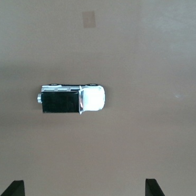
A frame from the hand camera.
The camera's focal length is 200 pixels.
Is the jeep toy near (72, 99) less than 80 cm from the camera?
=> Yes
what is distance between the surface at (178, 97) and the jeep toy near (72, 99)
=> 23.1 cm
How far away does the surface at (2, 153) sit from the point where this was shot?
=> 46.4 cm
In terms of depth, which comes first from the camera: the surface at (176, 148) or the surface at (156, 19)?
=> The surface at (156, 19)
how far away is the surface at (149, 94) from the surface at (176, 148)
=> 15.1 cm
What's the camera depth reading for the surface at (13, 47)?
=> 40.4 cm
